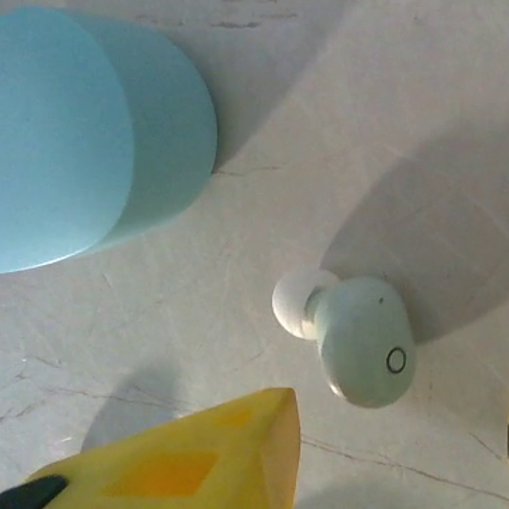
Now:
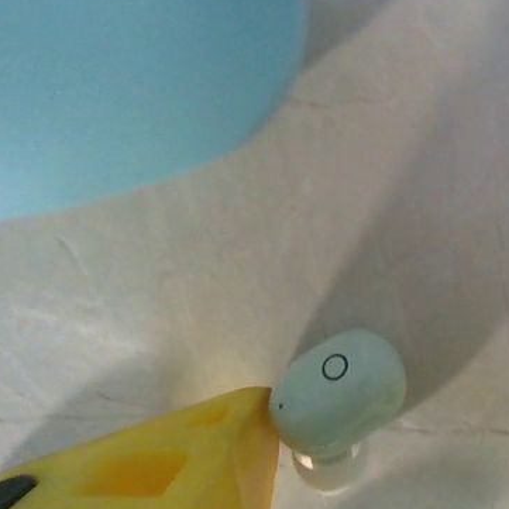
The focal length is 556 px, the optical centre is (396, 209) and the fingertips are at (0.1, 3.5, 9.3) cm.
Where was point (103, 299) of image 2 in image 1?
[128, 316]
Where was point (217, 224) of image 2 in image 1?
[184, 266]
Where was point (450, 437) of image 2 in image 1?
[373, 467]
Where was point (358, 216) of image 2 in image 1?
[274, 262]
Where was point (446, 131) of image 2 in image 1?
[329, 190]
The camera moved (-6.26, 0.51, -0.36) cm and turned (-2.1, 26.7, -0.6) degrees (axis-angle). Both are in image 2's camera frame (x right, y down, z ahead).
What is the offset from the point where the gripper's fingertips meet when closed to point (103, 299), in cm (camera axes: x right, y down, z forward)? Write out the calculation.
In image 1: (128, 316)
Lens distortion: small
With the camera's turn undone = (128, 316) rotated by (2.1, -26.7, 0.6) degrees = (-324, 334)
Disparity in x = -324 - 103 = -427 px
Pixels from centre = -324 - 396 = -720 px
Depth = (focal length × move right - pixels from centre × move ahead) / disparity = (556 × (-6.26) - (-720) × (-0.36)) / (-427) = (-3480.56 - 259.2) / (-427) = -3739.76 / (-427) = 8.8 cm
Right of the camera = (x - centre x) × depth / focal length = (103 - 396) × 8.8 / 556 = -4.6 cm
Down from the camera = (y - centre y) × depth / focal length = (299 - 209) × 8.8 / 556 = 1.4 cm
From the fingertips = (right, down, depth) - fingertips = (-4.6, 1.4, 8.8) - (0.1, 3.5, 9.3) = (-4.7, -2.1, -0.5) cm
Is that point where the fingertips would close? no
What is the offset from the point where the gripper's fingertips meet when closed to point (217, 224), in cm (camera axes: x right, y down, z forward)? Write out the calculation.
In image 1: (184, 266)
Lens distortion: small
With the camera's turn undone = (184, 266) rotated by (2.1, -26.7, 0.6) degrees = (-211, 258)
Disparity in x = -211 - 217 = -428 px
Pixels from centre = -211 - 396 = -607 px
Depth = (focal length × move right - pixels from centre × move ahead) / disparity = (556 × (-6.26) - (-607) × (-0.36)) / (-428) = (-3480.56 - 218.52) / (-428) = -3699.08 / (-428) = 8.6 cm
Right of the camera = (x - centre x) × depth / focal length = (217 - 396) × 8.6 / 556 = -2.8 cm
Down from the camera = (y - centre y) × depth / focal length = (224 - 209) × 8.6 / 556 = 0.2 cm
From the fingertips = (right, down, depth) - fingertips = (-2.8, 0.2, 8.6) - (0.1, 3.5, 9.3) = (-2.9, -3.3, -0.7) cm
Is that point where the fingertips would close? no
